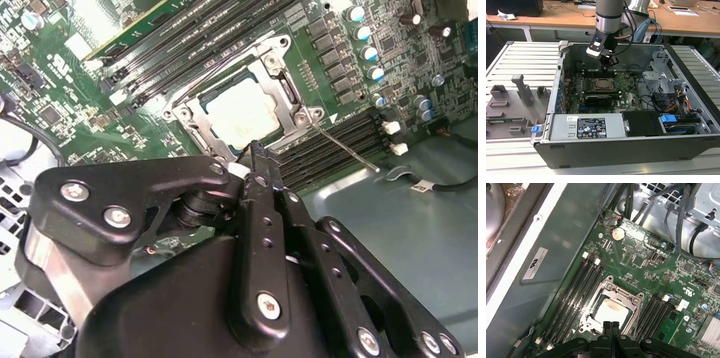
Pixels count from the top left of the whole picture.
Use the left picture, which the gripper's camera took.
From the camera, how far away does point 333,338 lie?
0.218 feet

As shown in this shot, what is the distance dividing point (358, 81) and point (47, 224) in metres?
0.202

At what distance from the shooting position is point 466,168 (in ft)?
0.621

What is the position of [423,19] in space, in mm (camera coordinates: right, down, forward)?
(116, -99, 183)

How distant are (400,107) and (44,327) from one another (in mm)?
315

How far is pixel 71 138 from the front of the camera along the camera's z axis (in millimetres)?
225

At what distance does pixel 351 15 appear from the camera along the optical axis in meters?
0.175

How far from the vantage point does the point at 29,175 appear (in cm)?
25.6

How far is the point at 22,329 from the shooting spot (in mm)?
220

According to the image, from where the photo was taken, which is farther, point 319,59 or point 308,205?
point 308,205

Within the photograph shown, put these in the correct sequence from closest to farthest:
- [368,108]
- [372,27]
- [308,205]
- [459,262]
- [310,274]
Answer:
[310,274] → [459,262] → [372,27] → [368,108] → [308,205]

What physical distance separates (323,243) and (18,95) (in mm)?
228

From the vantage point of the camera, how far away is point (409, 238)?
0.181 m

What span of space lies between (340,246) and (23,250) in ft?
0.319

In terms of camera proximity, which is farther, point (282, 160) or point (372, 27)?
point (282, 160)

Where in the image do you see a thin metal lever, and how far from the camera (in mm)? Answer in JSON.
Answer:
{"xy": [348, 150], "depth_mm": 227}

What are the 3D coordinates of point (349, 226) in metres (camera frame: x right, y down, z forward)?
(0.080, 0.035, 0.212)

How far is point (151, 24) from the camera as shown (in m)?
0.168
